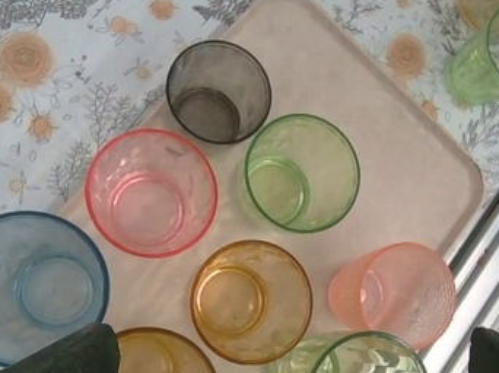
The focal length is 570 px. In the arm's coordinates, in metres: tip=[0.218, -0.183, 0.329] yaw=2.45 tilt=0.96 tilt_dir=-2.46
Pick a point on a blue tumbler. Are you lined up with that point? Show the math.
Blue tumbler: at (22, 287)
Going straight down, the gripper lands at: (200, 317)
Offset right in the picture: about -0.124 m
Offset up in the picture: about 0.021 m
Picture right, in the arm's axes = (cos(yaw), sin(yaw)) = (cos(2.45), sin(2.45)) = (-0.770, 0.638)
Picture up, in the arm's axes = (-sin(yaw), cos(yaw)) = (-0.638, -0.770)
Move = offset right * picture right + offset up * picture up = -0.124 * (-0.770, 0.638) + 0.021 * (-0.638, -0.770) = (0.082, -0.095) m
Goal = tip + move = (0.218, -0.183) + (0.082, -0.095) = (0.300, -0.278) m
Distance to move = sqrt(0.082^2 + (-0.095)^2) = 0.125 m
Lined up (within 0.02 m)? 0.125 >= 0.02, so no
